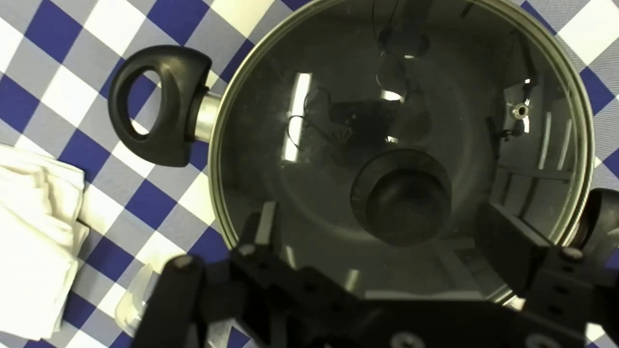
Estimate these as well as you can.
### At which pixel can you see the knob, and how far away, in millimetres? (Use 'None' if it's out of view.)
[408, 206], 196mm

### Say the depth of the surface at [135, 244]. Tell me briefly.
The surface at [135, 244] sits 392mm from the camera.

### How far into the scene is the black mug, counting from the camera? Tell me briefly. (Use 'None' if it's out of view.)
None

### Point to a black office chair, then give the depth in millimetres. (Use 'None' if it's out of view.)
None

